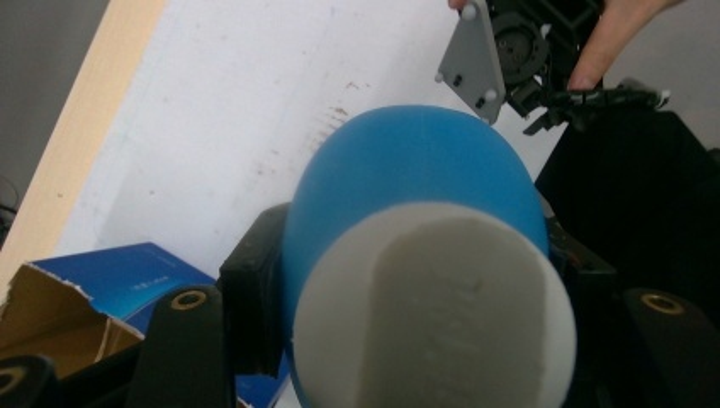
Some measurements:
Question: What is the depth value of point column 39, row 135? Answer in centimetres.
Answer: approx. 99.4 cm

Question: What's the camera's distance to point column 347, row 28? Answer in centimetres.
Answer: approx. 43.9 cm

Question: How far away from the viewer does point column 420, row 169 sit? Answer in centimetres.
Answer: approx. 7.0 cm

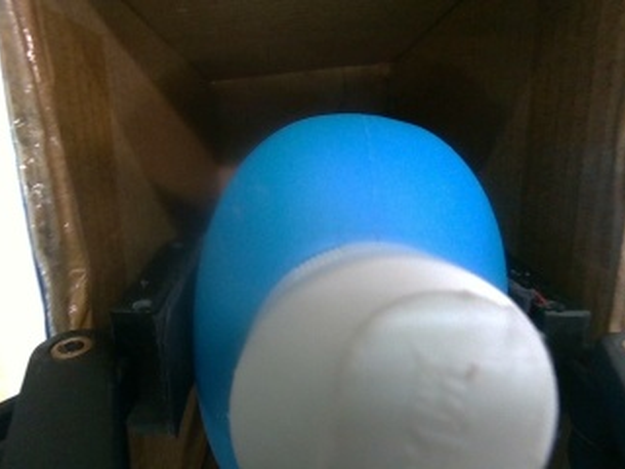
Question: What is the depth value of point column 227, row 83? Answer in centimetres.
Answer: approx. 21.0 cm

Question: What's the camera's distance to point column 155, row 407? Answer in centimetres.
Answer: approx. 6.8 cm

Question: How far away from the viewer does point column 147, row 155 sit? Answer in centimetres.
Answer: approx. 9.3 cm

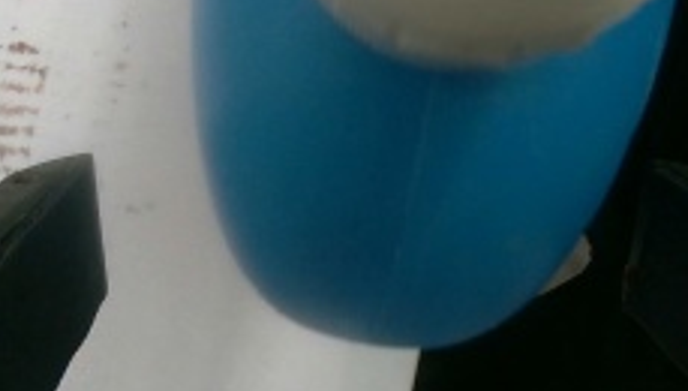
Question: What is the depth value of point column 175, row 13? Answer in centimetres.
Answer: approx. 34.0 cm

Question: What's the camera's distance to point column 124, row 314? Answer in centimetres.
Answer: approx. 34.4 cm

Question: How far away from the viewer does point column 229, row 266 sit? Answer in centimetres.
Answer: approx. 34.7 cm

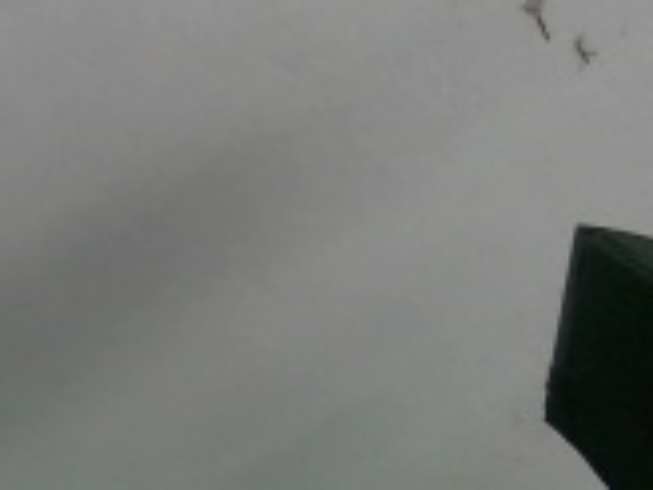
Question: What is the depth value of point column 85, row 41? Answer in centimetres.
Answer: approx. 13.3 cm

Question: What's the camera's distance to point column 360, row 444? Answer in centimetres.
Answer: approx. 16.2 cm

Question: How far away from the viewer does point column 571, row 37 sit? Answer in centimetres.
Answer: approx. 15.5 cm

